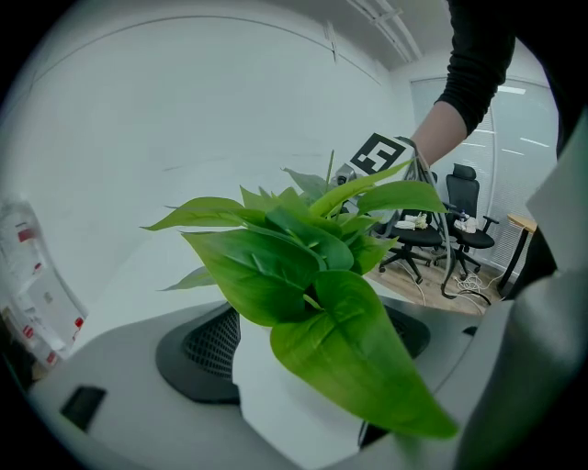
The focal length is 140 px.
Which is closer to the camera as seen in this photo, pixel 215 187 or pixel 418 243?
pixel 215 187

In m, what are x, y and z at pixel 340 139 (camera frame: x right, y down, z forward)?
(0.373, -0.797, 1.009)

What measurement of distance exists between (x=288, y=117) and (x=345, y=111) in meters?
0.628

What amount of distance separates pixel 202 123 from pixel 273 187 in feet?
1.768

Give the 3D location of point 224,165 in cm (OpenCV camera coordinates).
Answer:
(-38.1, -36.7, 64.9)

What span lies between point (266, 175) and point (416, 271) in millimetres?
1574

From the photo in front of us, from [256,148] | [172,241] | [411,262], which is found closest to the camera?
[172,241]

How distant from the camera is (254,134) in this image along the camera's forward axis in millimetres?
672

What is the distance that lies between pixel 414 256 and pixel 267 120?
182.4cm

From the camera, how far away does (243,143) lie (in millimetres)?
660

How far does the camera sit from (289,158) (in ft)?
2.739

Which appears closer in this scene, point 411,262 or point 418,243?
point 418,243

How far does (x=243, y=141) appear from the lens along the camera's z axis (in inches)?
25.94

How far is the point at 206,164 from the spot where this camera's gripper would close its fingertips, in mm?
791

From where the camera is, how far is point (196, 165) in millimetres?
571

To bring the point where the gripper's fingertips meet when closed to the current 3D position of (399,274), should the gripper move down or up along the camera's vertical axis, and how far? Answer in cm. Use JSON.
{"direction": "down", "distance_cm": 39.5}

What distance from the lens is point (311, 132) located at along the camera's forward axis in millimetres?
855

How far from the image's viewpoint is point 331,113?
2.893ft

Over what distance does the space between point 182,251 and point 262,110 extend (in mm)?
915

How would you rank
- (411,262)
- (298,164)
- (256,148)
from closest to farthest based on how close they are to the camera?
(256,148) → (298,164) → (411,262)

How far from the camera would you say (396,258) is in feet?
4.395

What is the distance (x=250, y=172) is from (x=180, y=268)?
0.667m

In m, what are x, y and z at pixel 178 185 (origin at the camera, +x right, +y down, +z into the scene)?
(-0.587, -0.243, 0.552)

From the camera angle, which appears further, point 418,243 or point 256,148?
point 418,243

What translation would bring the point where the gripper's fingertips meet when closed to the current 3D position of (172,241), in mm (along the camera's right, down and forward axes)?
(-643, -14, 464)

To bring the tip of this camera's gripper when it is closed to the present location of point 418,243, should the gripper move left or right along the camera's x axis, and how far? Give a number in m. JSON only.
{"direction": "right", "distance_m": 1.063}

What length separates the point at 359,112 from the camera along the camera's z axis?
1032mm
